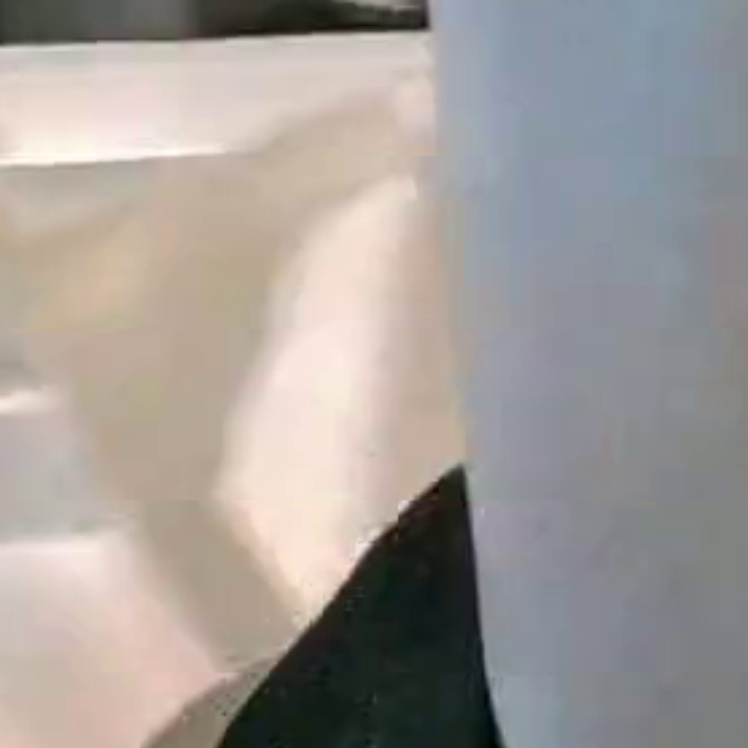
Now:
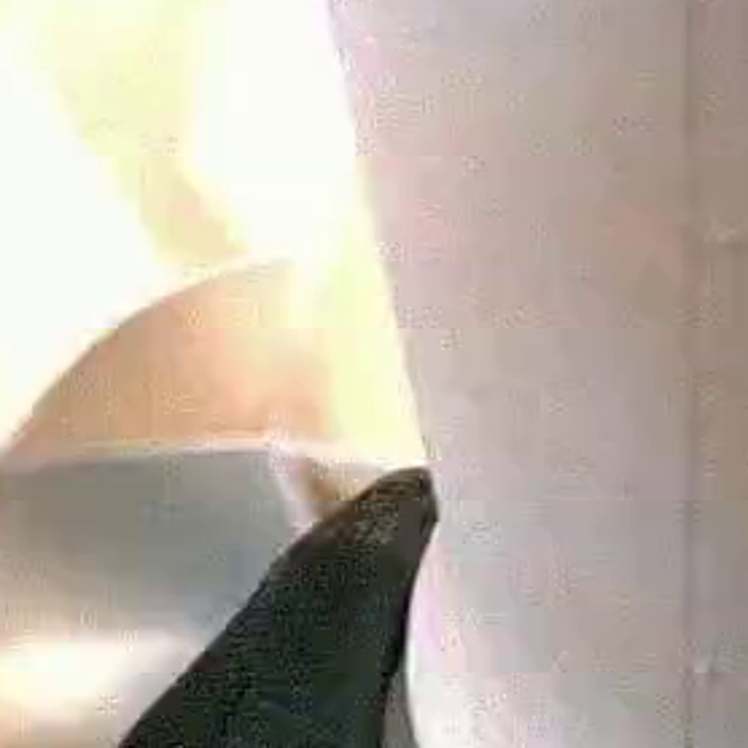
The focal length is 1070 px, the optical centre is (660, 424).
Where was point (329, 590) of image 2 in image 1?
on the gripper
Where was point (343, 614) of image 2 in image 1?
on the gripper
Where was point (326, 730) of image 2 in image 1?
on the gripper
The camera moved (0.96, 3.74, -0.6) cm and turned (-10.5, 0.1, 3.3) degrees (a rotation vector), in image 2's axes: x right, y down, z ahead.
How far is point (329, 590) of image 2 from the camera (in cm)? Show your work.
Same point in image 1: it moves with the camera, so can't triangulate
Depth by eye ≈ 7.9 cm
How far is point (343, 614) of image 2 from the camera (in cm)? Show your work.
Same point in image 1: it moves with the camera, so can't triangulate
Depth by eye ≈ 7.7 cm
